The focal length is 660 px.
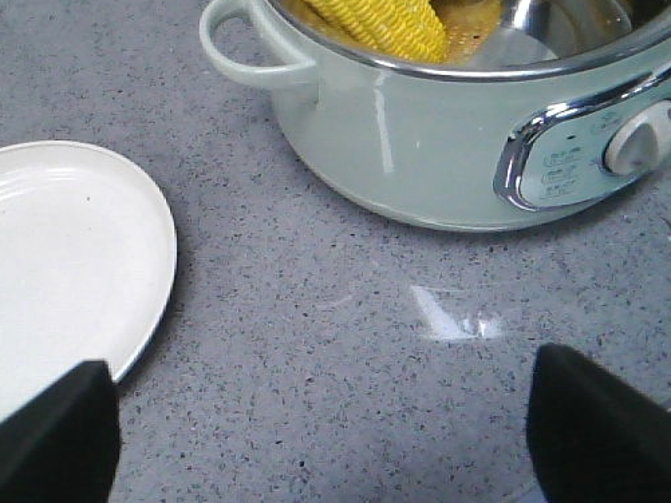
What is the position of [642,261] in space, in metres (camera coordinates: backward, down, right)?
(-0.368, 0.005, 0.167)

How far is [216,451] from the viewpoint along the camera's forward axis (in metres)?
0.34

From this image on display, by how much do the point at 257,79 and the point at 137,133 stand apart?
0.19 meters

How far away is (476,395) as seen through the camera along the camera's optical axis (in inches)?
13.34

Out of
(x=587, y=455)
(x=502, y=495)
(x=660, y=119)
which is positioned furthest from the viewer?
(x=502, y=495)

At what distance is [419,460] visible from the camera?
1.068 ft

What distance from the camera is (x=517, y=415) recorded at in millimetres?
332

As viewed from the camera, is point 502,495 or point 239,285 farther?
point 239,285

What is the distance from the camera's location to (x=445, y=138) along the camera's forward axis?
29.6 cm

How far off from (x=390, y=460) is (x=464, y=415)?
43 mm

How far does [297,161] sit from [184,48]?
0.479 feet

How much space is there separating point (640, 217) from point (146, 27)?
37.8 centimetres

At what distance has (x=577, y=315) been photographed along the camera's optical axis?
35.5 cm

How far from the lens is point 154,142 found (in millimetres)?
447

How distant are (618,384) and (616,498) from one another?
18mm

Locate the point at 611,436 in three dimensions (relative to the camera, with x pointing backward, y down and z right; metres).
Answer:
(-0.094, 0.026, 0.038)

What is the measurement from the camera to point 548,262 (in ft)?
1.22

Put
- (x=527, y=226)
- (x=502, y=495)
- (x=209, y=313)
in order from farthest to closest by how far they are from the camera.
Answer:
(x=209, y=313)
(x=527, y=226)
(x=502, y=495)

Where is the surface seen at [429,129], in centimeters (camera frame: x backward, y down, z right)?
(-29.4, -5.4, 4.1)

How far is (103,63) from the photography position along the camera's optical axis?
0.49 meters

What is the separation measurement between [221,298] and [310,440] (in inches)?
3.79

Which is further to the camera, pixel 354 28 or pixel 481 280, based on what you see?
pixel 481 280

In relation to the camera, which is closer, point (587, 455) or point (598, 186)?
point (587, 455)
